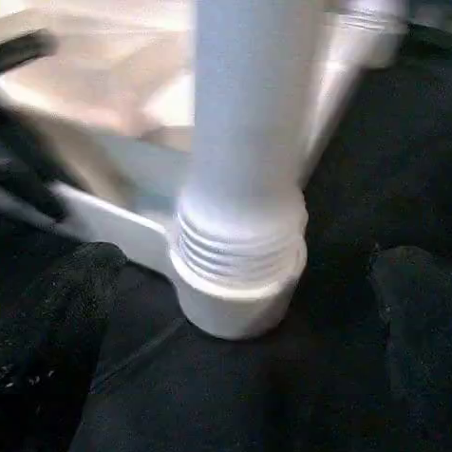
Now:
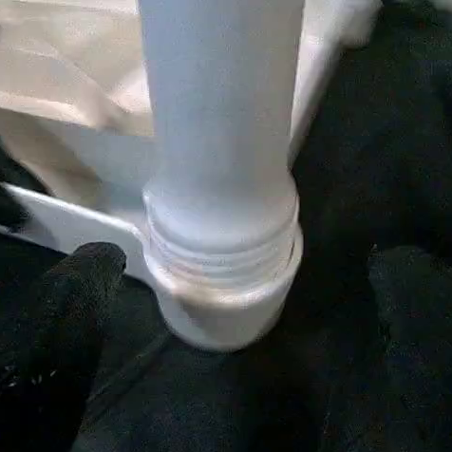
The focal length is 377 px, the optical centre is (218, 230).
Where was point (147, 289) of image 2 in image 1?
[168, 280]
